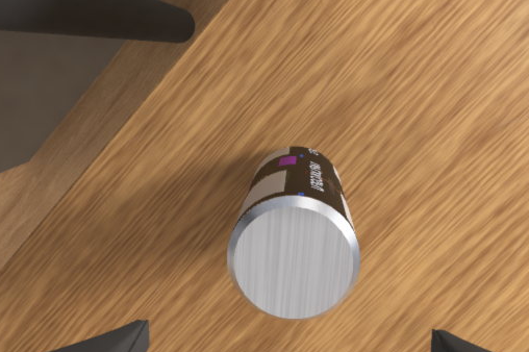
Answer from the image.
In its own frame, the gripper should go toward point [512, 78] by six inches right and three inches up.
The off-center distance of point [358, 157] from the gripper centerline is two inches right.
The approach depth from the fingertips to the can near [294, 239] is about three inches.
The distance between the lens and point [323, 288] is eight inches.
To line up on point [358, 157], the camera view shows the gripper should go up.
